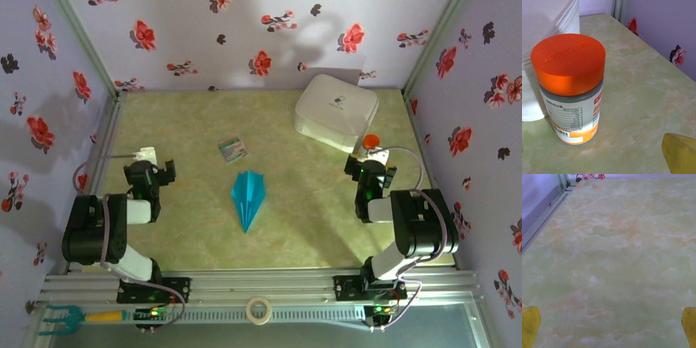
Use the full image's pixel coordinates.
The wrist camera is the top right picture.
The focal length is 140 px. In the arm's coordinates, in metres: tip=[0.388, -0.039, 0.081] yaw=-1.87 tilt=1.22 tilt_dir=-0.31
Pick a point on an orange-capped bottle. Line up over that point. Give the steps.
Orange-capped bottle: at (569, 87)
Going straight down, the gripper lands at: (590, 172)
Error right in the image ≈ -0.014 m
Error up in the image ≈ 0.023 m
Image right, in the arm's axes = (cos(yaw), sin(yaw)) = (cos(-1.87), sin(-1.87)) = (-0.295, -0.956)
Image up, in the arm's axes = (-sin(yaw), cos(yaw)) = (0.956, -0.295)
Move = error right * image right + error up * image up = -0.014 * (-0.295, -0.956) + 0.023 * (0.956, -0.295) = (0.026, 0.007) m
New position = tip + move = (0.388, -0.039) + (0.026, 0.007) = (0.414, -0.032) m
Length of the move = sqrt(0.026^2 + 0.007^2) = 0.027 m
Lined up before the move (within 0.02 m)? 0.027 >= 0.02, so no
